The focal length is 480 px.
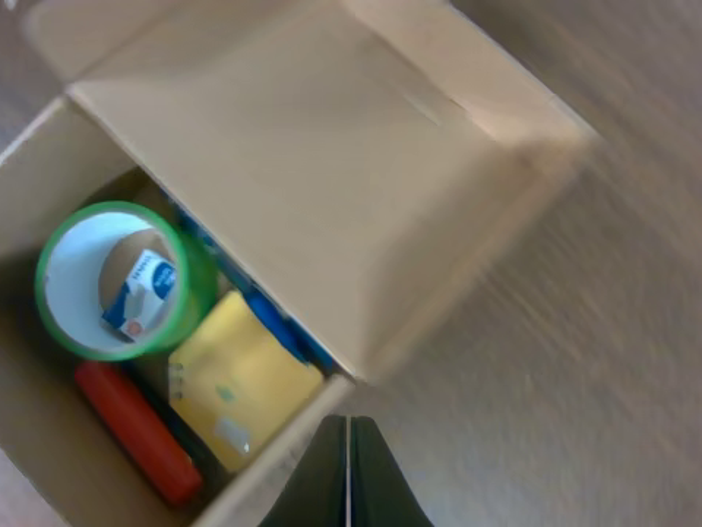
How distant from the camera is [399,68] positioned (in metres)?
0.238

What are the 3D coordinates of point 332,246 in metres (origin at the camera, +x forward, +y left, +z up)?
(0.215, 0.008, 0.008)

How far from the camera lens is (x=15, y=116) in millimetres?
334

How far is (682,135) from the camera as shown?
300 millimetres

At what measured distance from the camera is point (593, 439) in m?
0.286

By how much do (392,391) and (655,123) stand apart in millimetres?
240

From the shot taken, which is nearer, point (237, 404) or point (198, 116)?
point (198, 116)

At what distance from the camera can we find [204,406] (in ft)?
0.955

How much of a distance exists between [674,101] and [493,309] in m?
0.179

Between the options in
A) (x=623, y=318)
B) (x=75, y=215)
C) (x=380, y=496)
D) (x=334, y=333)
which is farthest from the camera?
(x=623, y=318)

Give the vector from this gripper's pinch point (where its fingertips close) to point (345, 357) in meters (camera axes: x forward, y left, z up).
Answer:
(0.108, 0.002, -0.006)

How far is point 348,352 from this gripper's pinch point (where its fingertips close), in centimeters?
10.9

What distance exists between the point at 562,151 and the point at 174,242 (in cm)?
20.2

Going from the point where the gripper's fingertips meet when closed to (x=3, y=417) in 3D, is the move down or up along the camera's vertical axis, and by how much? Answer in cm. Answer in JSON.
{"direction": "down", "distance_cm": 3.9}

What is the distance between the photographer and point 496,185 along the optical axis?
0.739 ft

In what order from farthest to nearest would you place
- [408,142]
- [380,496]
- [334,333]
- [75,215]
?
[75,215], [408,142], [334,333], [380,496]

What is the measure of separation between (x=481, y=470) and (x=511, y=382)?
56 millimetres

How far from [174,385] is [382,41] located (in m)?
0.232

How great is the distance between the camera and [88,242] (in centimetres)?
28.7

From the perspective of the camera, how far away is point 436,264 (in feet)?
0.704

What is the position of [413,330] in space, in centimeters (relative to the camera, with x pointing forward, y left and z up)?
(20.3, -2.7, -2.8)

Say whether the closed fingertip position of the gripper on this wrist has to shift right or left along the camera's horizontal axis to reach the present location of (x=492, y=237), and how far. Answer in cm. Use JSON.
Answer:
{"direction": "right", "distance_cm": 6.2}

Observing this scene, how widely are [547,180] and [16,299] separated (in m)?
0.316

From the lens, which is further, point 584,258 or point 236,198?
point 584,258

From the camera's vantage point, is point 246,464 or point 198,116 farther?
point 246,464

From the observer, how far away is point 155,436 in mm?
271

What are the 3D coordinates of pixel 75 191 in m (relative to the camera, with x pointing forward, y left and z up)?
(0.273, 0.159, 0.042)
